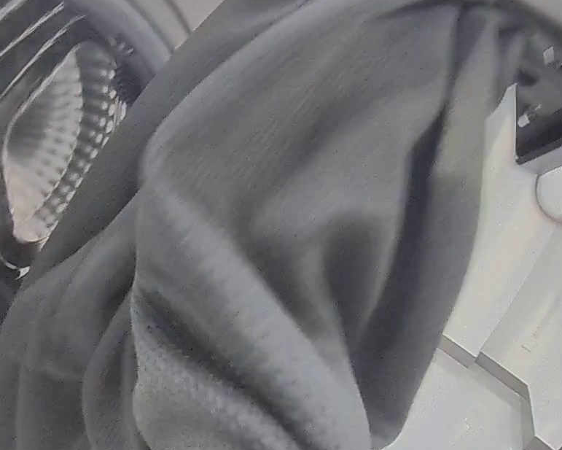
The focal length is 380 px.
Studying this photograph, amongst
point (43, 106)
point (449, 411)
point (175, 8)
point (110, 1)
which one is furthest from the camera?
point (449, 411)

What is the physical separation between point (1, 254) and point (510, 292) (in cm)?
250.9

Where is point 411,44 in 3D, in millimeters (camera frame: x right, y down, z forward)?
(34, -46, 91)

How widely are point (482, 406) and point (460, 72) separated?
2124 millimetres

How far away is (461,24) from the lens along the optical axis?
10.1 centimetres

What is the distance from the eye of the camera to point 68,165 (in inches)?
19.56

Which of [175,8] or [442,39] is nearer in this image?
[442,39]

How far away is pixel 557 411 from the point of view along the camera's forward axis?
1590 millimetres

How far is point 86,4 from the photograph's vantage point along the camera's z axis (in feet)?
0.545

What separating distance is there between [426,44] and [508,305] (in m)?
2.536

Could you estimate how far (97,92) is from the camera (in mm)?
485

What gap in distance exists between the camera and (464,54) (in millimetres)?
98

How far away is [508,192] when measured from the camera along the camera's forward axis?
2.126 meters

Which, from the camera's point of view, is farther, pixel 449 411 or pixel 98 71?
pixel 449 411

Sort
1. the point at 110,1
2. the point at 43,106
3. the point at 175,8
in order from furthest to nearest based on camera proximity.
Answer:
the point at 43,106 > the point at 175,8 > the point at 110,1

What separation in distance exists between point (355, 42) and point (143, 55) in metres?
0.162

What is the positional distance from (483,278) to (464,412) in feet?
3.036

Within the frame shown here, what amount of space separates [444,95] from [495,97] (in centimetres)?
2.0

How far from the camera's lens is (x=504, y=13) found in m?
0.108

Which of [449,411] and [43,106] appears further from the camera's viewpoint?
[449,411]

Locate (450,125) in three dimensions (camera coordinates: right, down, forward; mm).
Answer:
(44, -26, 94)

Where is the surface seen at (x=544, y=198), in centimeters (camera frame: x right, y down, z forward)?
(157.9, -19.2, 207.0)

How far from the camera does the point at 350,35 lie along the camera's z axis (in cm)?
8.5
